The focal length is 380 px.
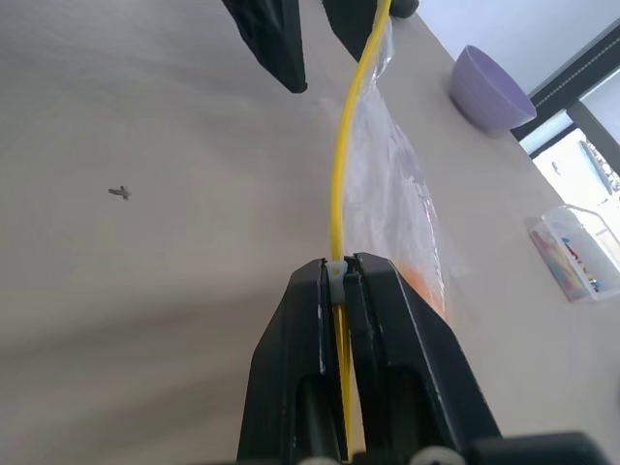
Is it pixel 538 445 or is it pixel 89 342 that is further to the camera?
pixel 89 342

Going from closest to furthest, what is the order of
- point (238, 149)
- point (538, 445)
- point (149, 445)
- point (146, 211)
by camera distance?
1. point (538, 445)
2. point (149, 445)
3. point (146, 211)
4. point (238, 149)

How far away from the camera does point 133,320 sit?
123mm

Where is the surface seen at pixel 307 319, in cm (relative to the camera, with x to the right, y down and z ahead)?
(0.0, 1.6, 7.1)

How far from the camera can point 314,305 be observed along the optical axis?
0.243 ft

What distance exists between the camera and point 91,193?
13.6 cm

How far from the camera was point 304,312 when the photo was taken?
0.073 metres

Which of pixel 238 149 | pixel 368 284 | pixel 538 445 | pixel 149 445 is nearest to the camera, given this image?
pixel 538 445

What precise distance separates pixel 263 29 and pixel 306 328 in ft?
0.380

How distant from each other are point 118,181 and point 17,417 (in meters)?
0.083

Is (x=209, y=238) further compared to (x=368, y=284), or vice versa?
(x=209, y=238)

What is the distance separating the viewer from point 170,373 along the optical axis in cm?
12.2

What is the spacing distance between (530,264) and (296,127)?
27.4 cm

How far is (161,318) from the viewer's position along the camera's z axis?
0.129 m

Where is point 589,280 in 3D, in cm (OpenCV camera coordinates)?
(28.1, 4.7, 37.8)

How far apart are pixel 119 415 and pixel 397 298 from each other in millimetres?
88

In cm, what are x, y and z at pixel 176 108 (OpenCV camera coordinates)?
(-6.2, -6.0, 18.3)

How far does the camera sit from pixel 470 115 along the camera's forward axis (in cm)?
48.4

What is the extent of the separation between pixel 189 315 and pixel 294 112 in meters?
0.157

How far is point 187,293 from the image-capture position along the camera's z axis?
0.458 ft

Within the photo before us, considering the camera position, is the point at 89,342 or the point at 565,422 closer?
the point at 89,342

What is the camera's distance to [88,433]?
0.102 m

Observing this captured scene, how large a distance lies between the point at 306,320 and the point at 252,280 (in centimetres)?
9.2
